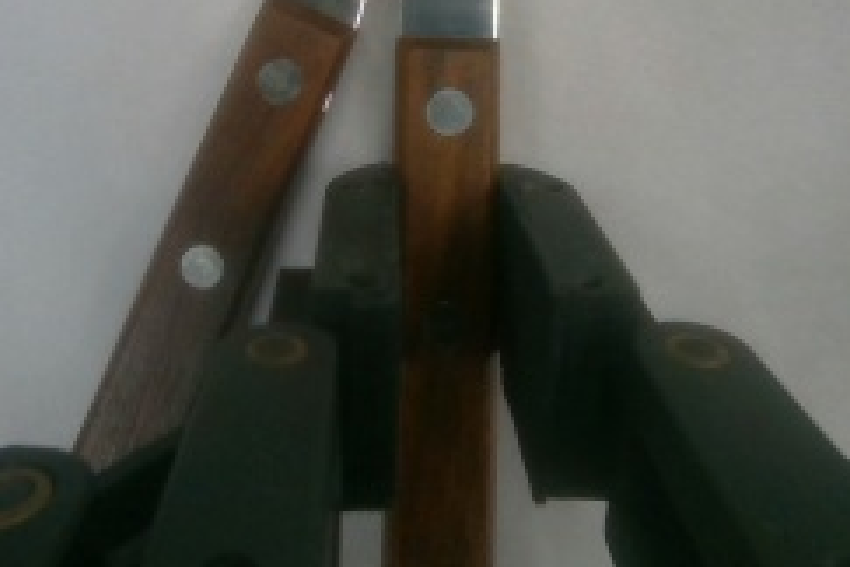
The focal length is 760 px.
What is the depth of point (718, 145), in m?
0.112
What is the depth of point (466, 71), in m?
0.083
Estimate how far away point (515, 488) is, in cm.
11.4
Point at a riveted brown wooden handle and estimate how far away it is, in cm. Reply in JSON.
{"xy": [201, 285], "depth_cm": 9.0}
